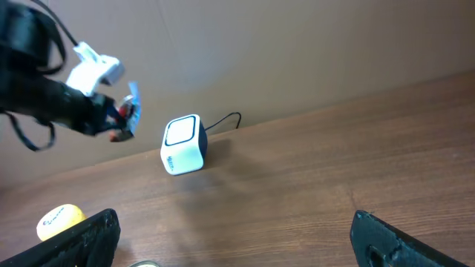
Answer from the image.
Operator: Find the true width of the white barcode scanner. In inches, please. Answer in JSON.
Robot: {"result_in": 4.1}
